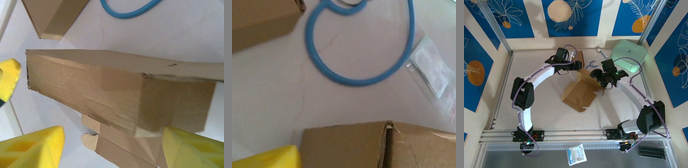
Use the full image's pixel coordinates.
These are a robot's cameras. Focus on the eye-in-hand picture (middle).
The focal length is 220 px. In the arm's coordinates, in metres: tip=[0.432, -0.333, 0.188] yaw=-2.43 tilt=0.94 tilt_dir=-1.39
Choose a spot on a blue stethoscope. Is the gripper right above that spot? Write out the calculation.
Blue stethoscope: pixel (362, 83)
Spot straight below the gripper: (288, 152)
Offset right in the picture ≈ 0.081 m
Offset up in the picture ≈ 0.082 m
Picture right, in the arm's axes = (cos(yaw), sin(yaw)) = (cos(-2.43), sin(-2.43)) = (-0.757, -0.653)
Picture up, in the arm's axes = (-sin(yaw), cos(yaw)) = (0.653, -0.757)
Move = offset right * picture right + offset up * picture up = 0.081 * (-0.757, -0.653) + 0.082 * (0.653, -0.757) = (-0.008, -0.115) m
Target = tip + move = (0.432, -0.333) + (-0.008, -0.115) = (0.424, -0.448) m
Length of the move = sqrt((-0.008)^2 + (-0.115)^2) = 0.115 m
Lined up (within 0.02 m)? 0.115 >= 0.02, so no
